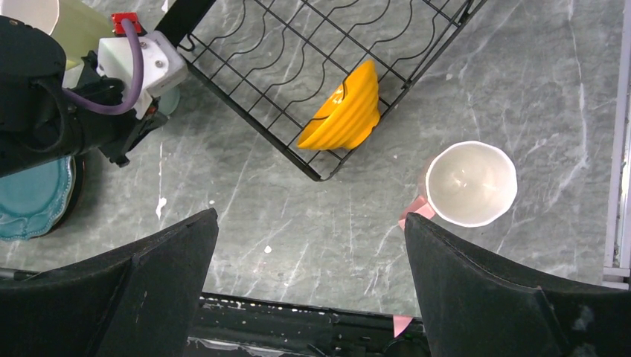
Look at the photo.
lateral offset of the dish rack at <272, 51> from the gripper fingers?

Maybe 6.4cm to the left.

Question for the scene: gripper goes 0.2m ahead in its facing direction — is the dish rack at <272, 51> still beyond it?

yes

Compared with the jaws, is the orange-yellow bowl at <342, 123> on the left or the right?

Should be right.

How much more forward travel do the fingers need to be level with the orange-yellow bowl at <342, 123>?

Close to 16.9cm.

